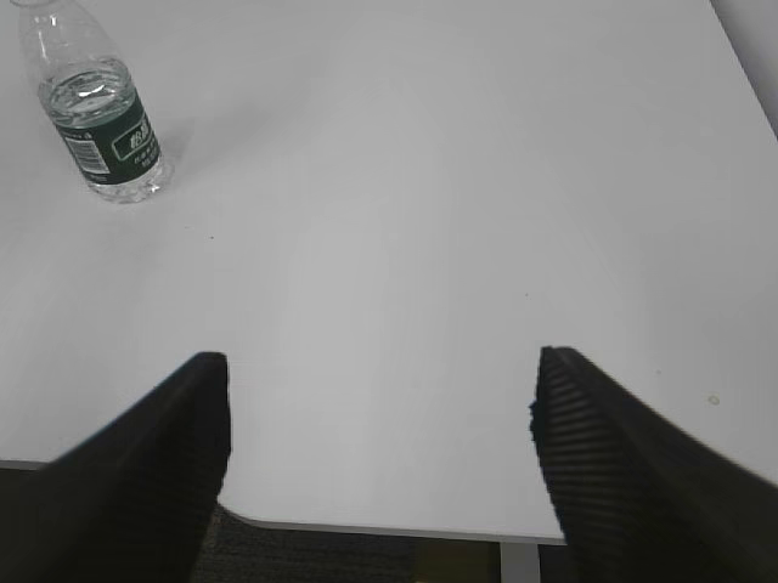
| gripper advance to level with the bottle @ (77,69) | 293 mm |
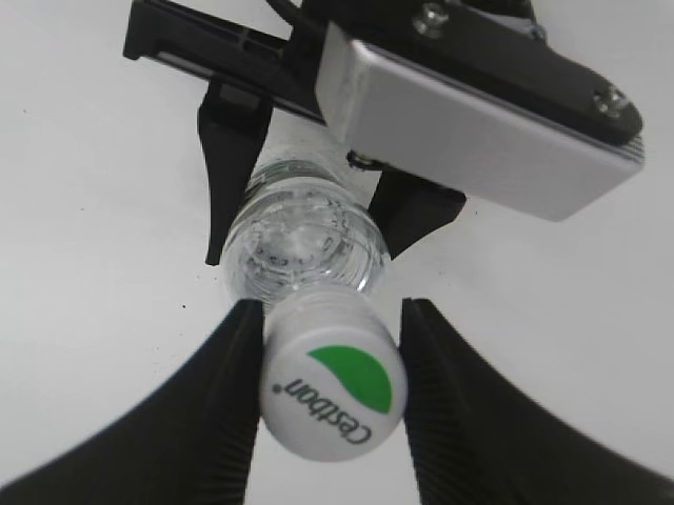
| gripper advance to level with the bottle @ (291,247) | 46 mm |
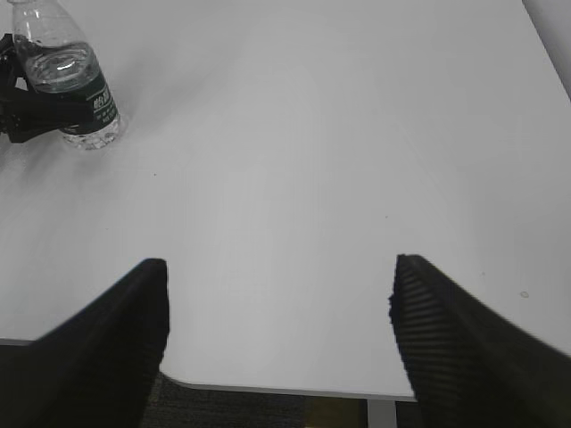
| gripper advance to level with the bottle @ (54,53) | 291 mm |
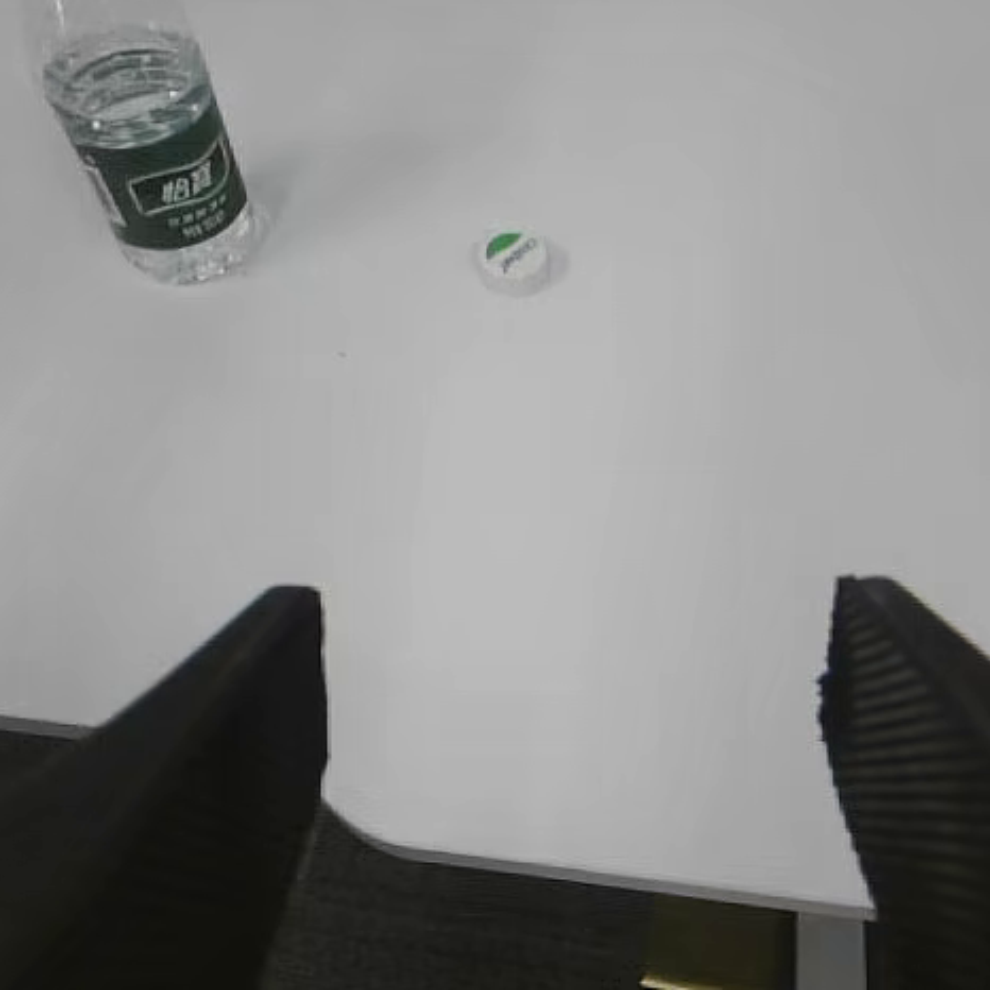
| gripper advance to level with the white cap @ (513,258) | 348 mm |
